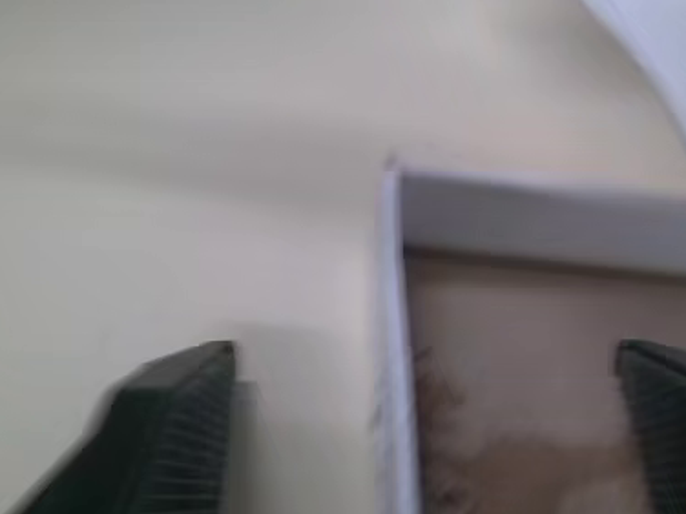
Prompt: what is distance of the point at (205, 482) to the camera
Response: That's 83 mm.

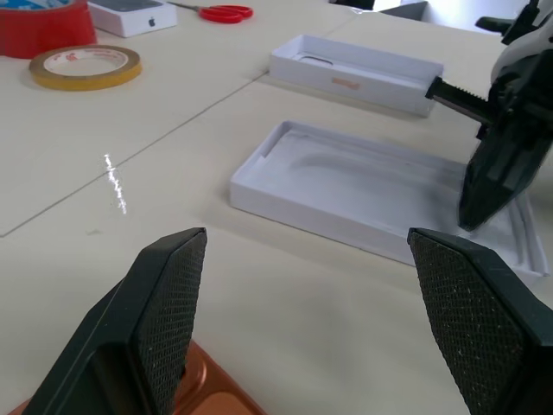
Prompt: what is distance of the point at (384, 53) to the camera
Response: That's 406 mm.

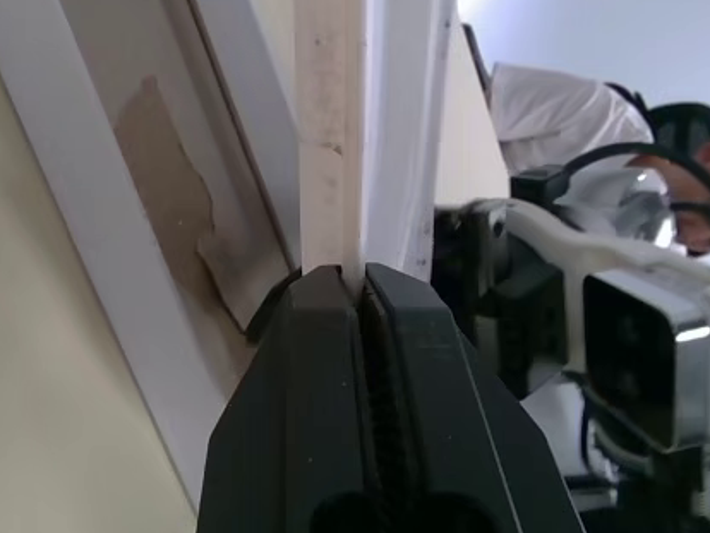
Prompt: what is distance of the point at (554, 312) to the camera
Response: That's 223 mm.

